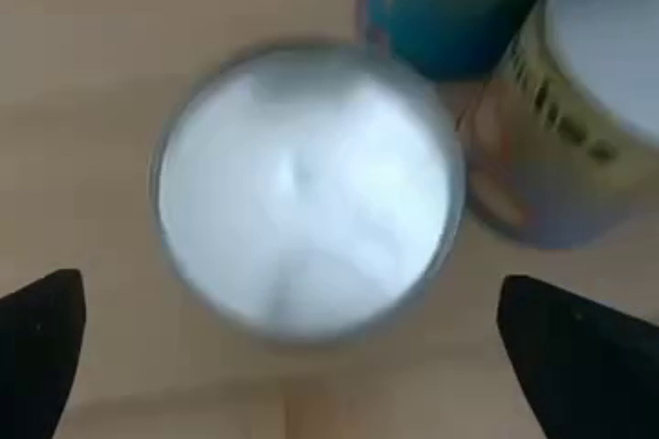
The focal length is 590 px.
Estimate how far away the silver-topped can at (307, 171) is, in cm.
13.5
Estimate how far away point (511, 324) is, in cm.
10.7
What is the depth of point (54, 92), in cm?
24.3
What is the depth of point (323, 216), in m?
0.129
